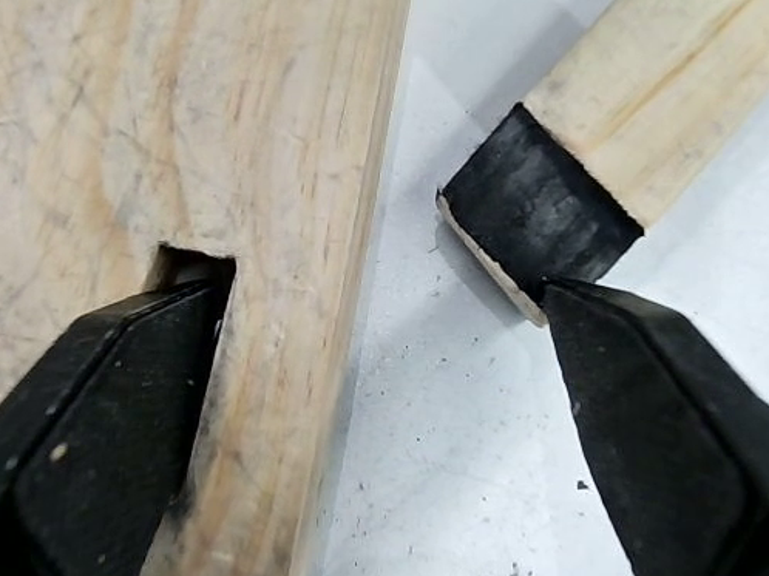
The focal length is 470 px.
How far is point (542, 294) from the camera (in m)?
0.095
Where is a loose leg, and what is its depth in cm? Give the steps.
Location: (667, 94)
Edge pixels: (611, 7), (739, 126)
Size in pixels = sqrt((739 - 611)^2 + (126 - 7)^2) = 175 px
Physical size: about 3.5 cm
Depth = focal length * physical size / size in pixels = 470 * 3.5 / 175 = 9.4 cm
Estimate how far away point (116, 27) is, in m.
0.103
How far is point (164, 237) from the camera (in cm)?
9.3
